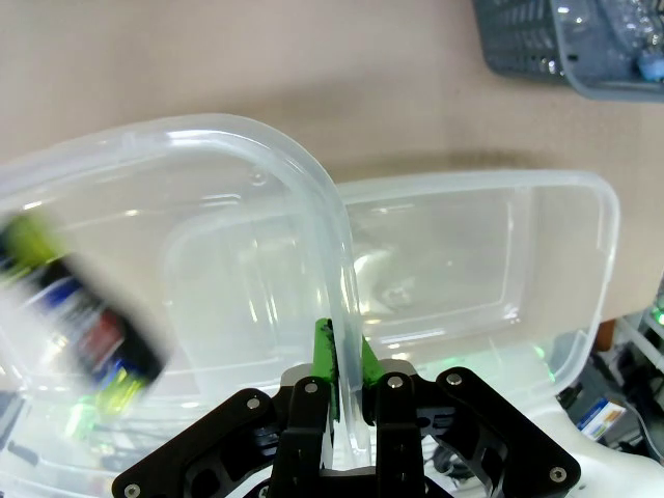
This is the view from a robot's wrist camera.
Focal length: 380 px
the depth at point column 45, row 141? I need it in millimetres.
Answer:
275 millimetres
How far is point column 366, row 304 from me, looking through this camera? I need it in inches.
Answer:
14.1 inches
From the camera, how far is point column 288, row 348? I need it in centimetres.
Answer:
35.3 centimetres
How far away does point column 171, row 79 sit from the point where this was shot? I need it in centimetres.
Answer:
26.9 centimetres
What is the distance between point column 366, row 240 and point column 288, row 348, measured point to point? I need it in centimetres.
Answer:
12.8 centimetres
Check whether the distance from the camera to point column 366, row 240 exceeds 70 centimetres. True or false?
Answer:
false
